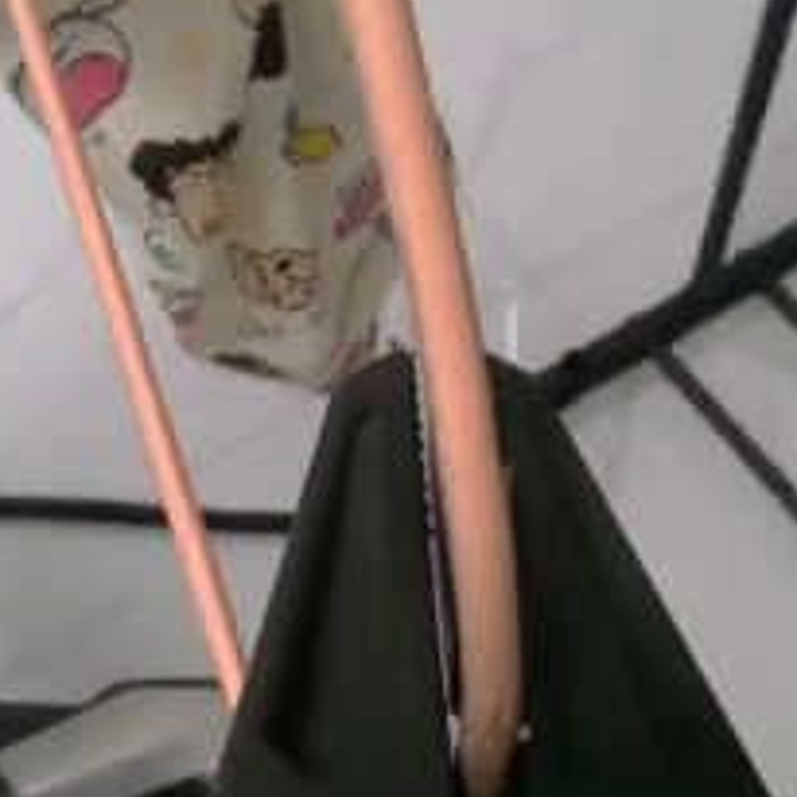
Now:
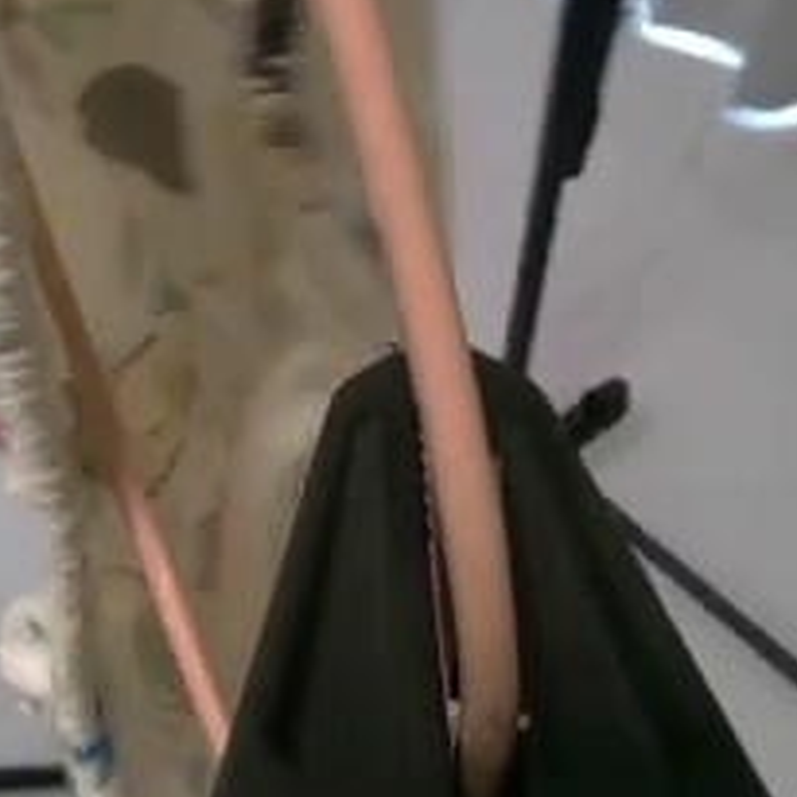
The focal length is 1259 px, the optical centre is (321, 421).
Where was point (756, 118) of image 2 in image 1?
out of view
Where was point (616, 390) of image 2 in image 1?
out of view
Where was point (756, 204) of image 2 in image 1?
out of view
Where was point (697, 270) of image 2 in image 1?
out of view
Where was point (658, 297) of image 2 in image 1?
out of view
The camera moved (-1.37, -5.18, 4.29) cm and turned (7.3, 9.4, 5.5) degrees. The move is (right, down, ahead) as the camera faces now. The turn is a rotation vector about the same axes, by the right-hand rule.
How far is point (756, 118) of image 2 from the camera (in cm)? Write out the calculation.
Match in image 1: out of view, so can't triangulate
Estimated depth ≈ 160.0 cm
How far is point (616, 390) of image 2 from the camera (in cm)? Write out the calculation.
Match in image 1: out of view, so can't triangulate
Estimated depth ≈ 133.9 cm
